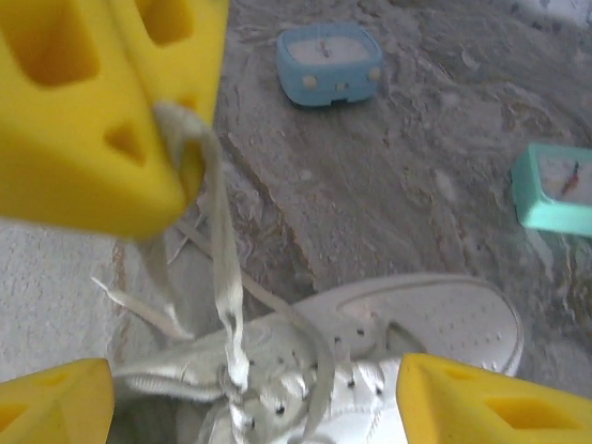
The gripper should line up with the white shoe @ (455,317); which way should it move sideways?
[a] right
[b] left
[a]
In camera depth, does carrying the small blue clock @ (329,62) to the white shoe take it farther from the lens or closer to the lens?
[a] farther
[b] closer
[b]
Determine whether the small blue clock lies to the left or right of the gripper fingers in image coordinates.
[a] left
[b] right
[b]
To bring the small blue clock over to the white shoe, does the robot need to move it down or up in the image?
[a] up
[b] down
[b]
